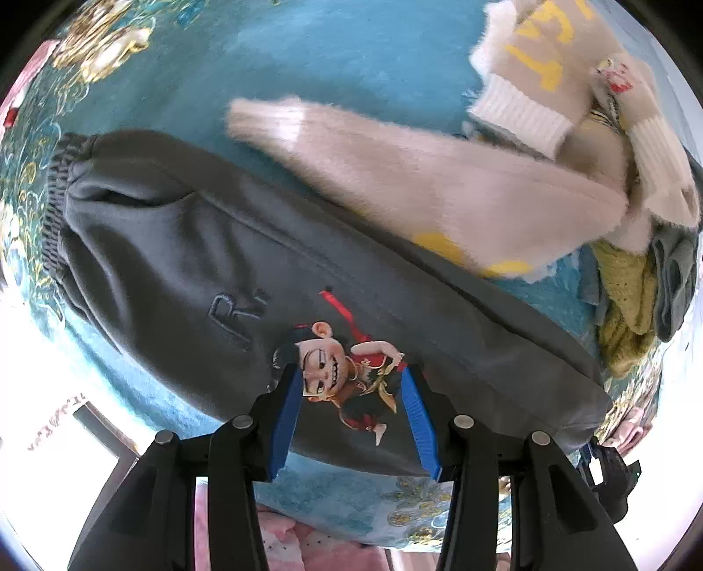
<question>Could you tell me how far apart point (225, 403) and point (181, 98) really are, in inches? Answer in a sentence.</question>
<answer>Going straight from point (225, 403) to point (181, 98) covers 10.2 inches.</answer>
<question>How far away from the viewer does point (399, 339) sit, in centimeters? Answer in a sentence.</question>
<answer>In this image, the depth of point (399, 339) is roughly 19.6 centimeters.</answer>
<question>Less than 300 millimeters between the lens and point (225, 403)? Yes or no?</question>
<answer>yes</answer>
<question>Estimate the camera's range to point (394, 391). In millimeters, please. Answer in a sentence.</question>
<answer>From where the picture was taken, point (394, 391) is about 197 millimeters away.</answer>
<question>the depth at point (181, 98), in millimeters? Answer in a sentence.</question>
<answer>Looking through the camera, point (181, 98) is about 152 millimeters away.</answer>
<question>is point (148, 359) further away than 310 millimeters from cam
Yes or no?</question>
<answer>no</answer>
